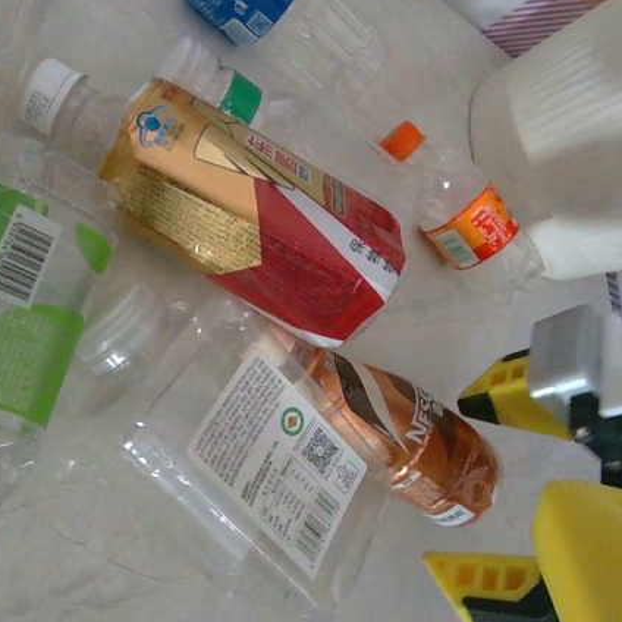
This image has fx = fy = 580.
From the camera's viewpoint, would 'go right of the small orange-capped bottle located at [461, 222]' be a good hint for finding the white label located at [285, 461]?
A. yes B. no
-> B
Does `assert z(the small orange-capped bottle located at [461, 222]) <= z(the white label located at [285, 461])` pass, with z the distance along the camera's optical axis?
A. yes B. no
-> B
Filling the blank in 'the small orange-capped bottle located at [461, 222] is to the ___ of the white label located at [285, 461]', which word makes it false, left or right?
A. left B. right
-> A
